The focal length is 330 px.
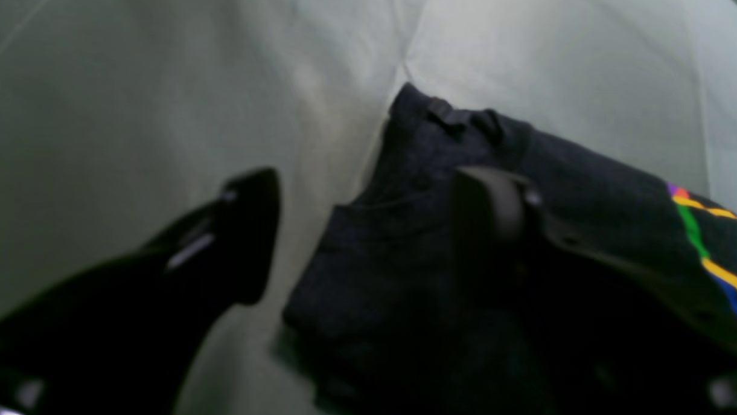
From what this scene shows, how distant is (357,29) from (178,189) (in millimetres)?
167

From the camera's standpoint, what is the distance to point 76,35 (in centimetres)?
21.1

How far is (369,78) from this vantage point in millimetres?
227

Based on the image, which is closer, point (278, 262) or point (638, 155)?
point (278, 262)

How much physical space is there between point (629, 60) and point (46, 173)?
0.42 m

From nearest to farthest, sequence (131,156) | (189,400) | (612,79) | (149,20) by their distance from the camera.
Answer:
(189,400) → (131,156) → (149,20) → (612,79)

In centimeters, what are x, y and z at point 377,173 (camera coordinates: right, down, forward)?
(0.5, -2.0, 19.2)

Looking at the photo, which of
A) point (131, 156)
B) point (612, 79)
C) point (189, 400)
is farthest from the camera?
point (612, 79)

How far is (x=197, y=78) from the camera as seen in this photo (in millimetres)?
209

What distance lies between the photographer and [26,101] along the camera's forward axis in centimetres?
18.9

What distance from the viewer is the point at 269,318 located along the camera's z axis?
16.5cm

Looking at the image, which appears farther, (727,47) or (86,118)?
(727,47)

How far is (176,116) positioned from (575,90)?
282mm

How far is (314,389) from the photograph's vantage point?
6.19 inches

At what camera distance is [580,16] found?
283mm

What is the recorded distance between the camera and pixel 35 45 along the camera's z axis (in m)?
0.20

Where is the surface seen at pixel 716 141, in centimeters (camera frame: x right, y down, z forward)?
(27.5, -5.2, 25.4)

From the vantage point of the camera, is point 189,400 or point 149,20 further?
point 149,20

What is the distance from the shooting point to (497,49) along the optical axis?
25.4 cm

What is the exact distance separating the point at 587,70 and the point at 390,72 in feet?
0.53

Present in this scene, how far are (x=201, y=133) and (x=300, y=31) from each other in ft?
0.34

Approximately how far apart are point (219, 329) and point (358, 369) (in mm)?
71

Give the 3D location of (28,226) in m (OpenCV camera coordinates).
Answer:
(-0.173, 0.010, 0.164)
